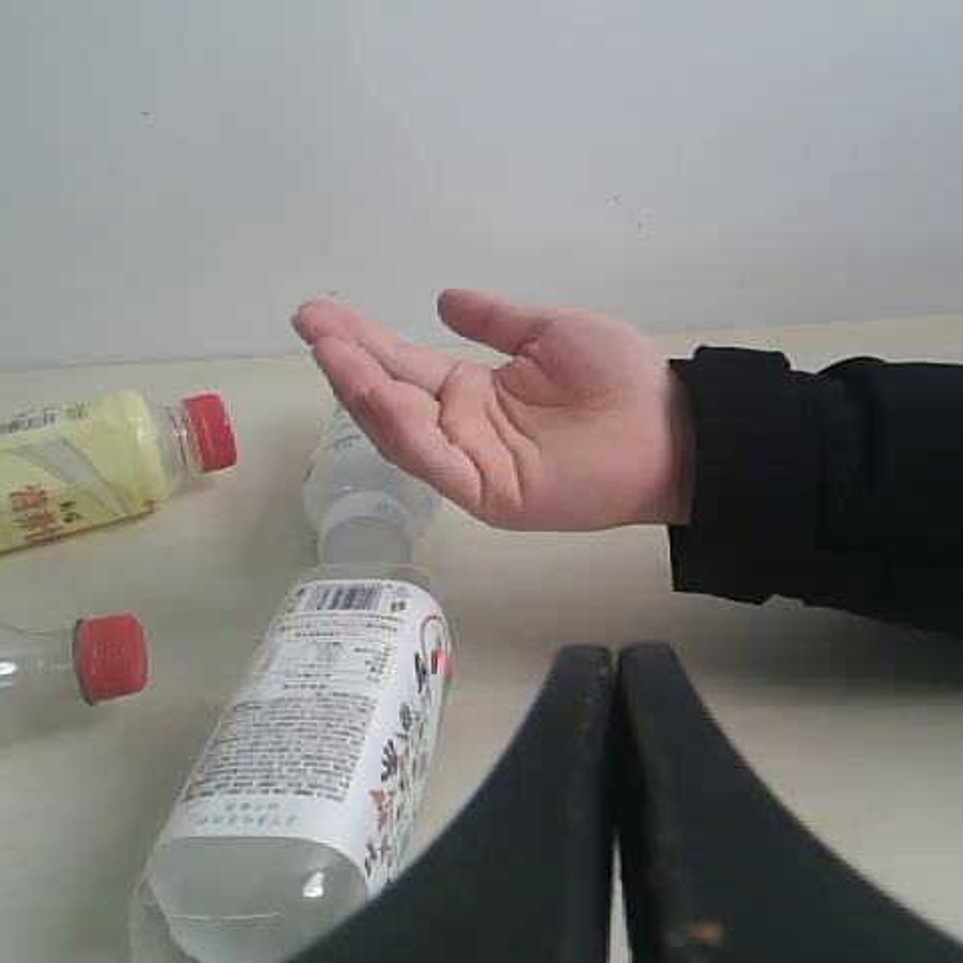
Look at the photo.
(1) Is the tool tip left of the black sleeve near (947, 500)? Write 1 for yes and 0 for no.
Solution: 1
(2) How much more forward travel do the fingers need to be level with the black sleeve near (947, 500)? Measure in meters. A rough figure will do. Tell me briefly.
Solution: Approximately 0.19 metres.
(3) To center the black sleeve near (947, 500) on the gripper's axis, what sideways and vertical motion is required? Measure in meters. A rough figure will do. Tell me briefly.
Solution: The gripper should go 0.11 metres right and 0.06 metres down.
